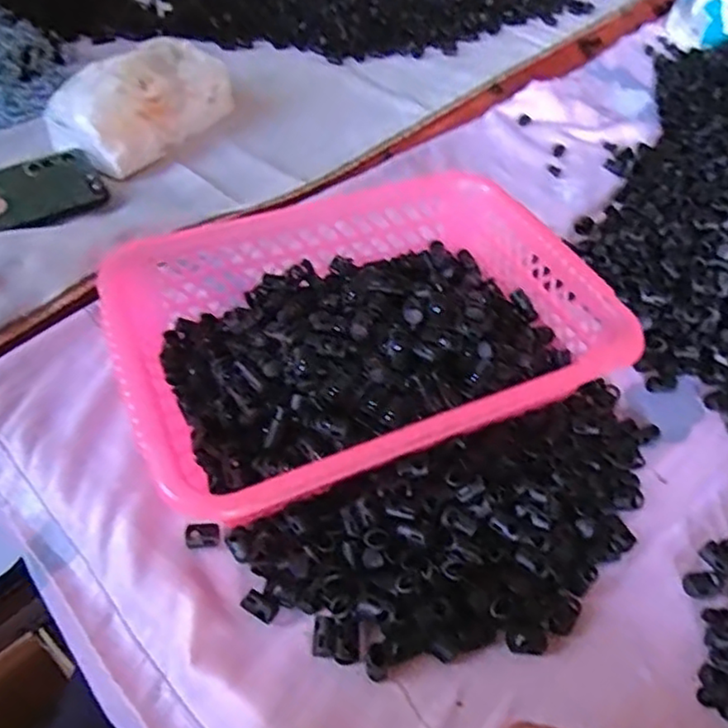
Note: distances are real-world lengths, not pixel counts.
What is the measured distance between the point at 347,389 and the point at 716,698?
0.25m

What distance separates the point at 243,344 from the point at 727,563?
324 mm

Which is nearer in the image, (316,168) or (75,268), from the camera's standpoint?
(75,268)

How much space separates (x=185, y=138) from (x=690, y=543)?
55.1 centimetres

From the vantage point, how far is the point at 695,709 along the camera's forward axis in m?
0.33

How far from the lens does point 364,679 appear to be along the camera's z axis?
0.33m

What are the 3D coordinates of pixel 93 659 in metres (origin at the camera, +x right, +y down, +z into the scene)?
(-0.145, 0.159, 0.344)

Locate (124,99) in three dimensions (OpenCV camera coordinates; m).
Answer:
(-0.213, -0.234, 0.575)

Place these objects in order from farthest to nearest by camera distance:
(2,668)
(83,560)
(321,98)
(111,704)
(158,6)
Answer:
(158,6)
(321,98)
(2,668)
(83,560)
(111,704)

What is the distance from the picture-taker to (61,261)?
1.591ft

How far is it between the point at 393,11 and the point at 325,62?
0.432 ft

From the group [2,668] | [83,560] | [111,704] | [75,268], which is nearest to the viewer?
[111,704]

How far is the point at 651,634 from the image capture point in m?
0.35

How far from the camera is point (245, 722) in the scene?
1.020 ft

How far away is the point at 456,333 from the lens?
425 millimetres

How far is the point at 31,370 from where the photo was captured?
0.44 meters

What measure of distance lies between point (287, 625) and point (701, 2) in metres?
0.95

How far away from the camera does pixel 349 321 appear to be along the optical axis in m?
0.41

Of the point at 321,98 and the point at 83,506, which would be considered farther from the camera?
the point at 321,98

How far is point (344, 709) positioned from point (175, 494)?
0.449 feet

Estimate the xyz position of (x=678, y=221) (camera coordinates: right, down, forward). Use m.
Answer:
(0.265, -0.120, 0.546)

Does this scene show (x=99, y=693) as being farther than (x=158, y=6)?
No

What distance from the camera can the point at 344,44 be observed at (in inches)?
31.56
